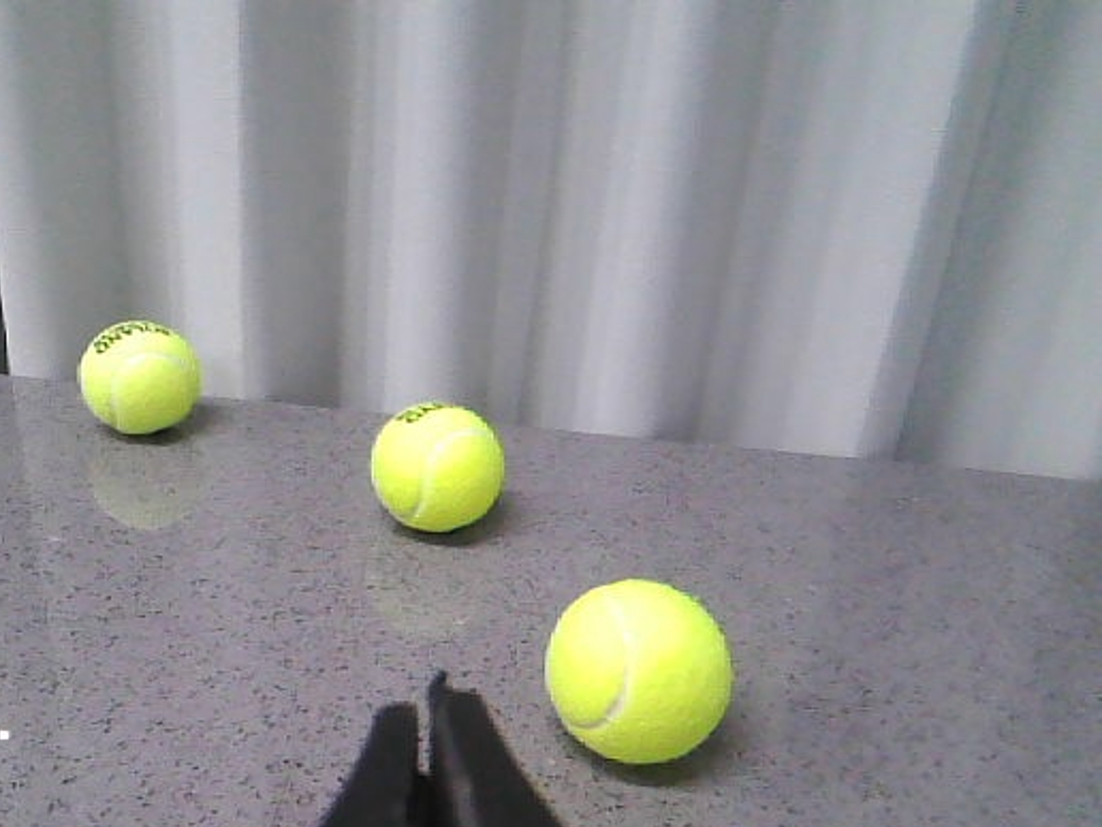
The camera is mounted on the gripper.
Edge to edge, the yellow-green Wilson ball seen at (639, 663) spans 2.6 inches.
